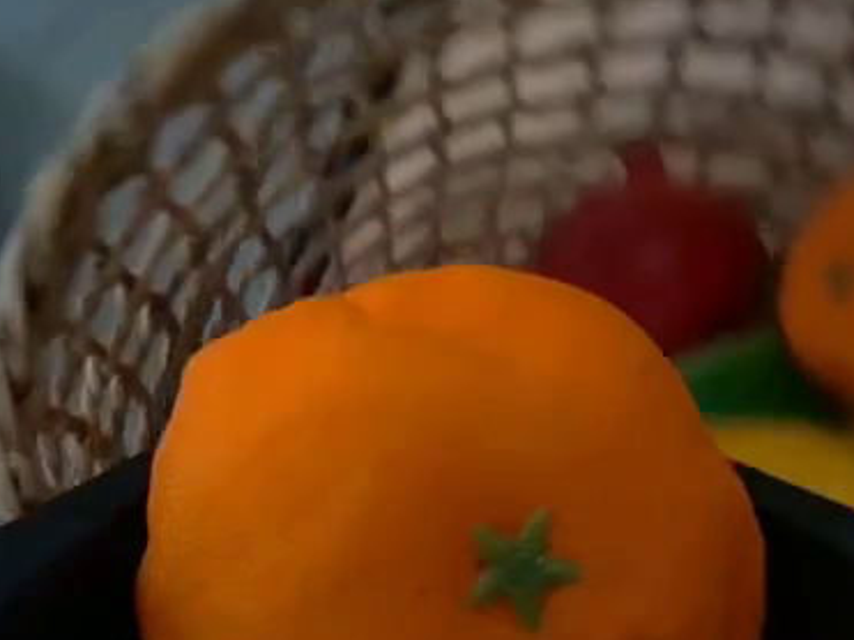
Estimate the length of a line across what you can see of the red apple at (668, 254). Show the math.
Real size ≈ 7.2 cm
Endpoints: (580, 199), (760, 312)
Apparent size = √((760 - 580)² + (312 - 199)²) = 213 px
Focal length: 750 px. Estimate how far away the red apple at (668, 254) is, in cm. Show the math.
Depth = focal length · real size / apparent size = 750 · 7.2 / 213 = 25.4 cm
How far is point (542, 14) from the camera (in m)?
0.238
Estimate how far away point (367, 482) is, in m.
0.065
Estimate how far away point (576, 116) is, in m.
0.281
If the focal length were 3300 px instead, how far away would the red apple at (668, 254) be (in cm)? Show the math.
Depth = focal length · real size / apparent size = 3300 · 7.2 / 213 = 111.5 cm
